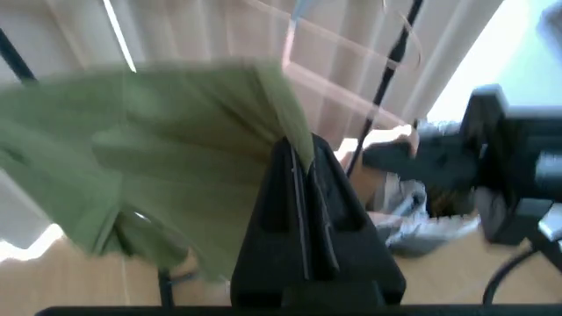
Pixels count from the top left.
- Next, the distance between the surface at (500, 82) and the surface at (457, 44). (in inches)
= 10.1
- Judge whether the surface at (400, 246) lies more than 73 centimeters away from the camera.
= yes
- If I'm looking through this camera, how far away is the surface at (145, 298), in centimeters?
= 105.3
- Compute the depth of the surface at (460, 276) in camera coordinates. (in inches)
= 45.0
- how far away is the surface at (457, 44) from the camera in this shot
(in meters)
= 1.250
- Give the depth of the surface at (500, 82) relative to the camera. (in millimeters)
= 1252
